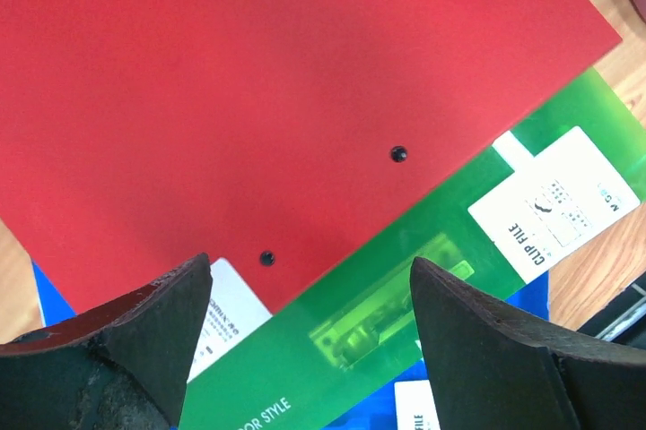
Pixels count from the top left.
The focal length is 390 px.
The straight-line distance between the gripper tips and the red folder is 4 inches.
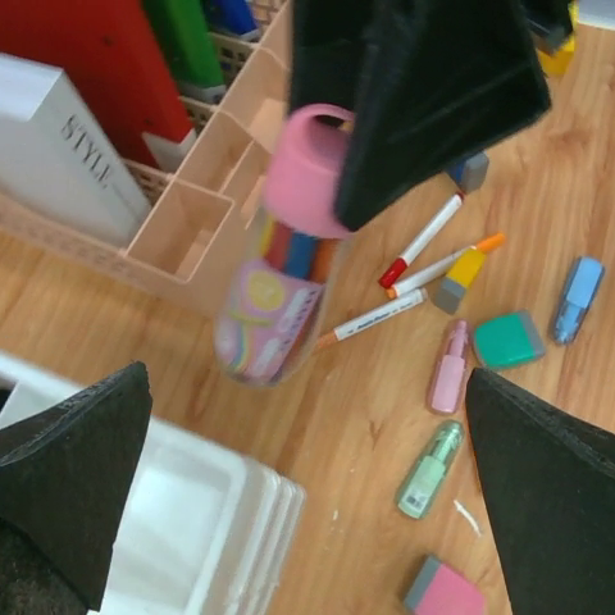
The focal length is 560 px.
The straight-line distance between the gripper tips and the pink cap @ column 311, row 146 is 4 inches.
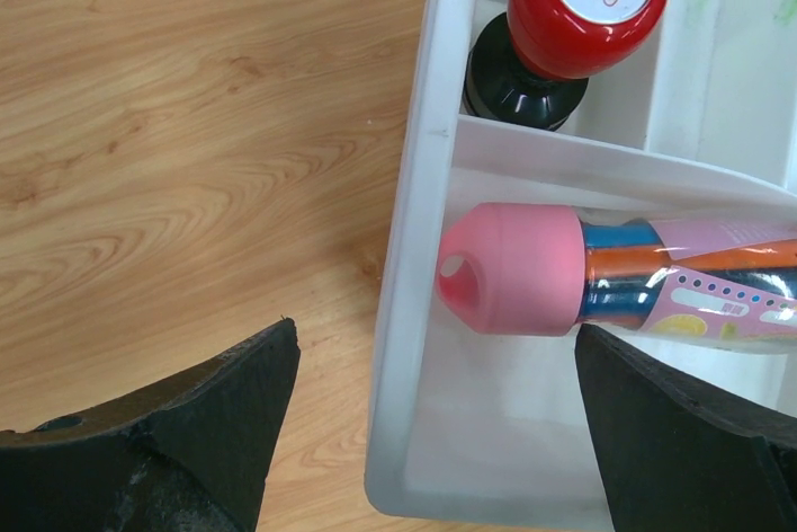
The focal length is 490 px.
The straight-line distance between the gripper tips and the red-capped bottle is 4 inches.
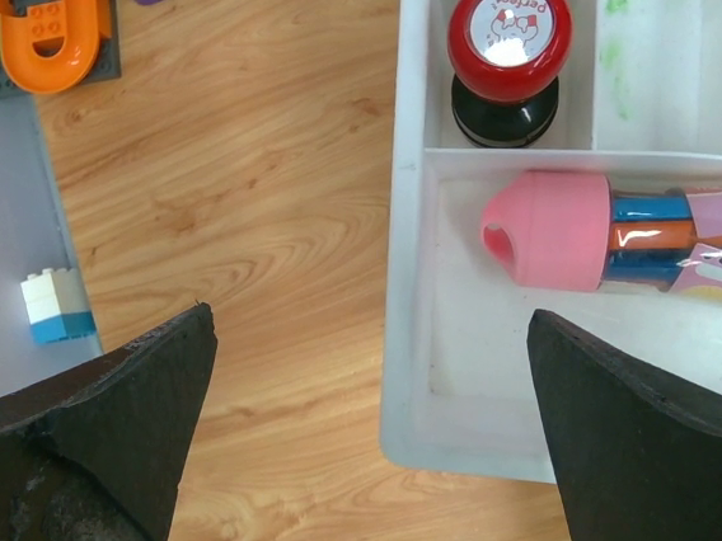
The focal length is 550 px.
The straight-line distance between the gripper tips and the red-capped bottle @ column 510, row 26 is 4 inches.
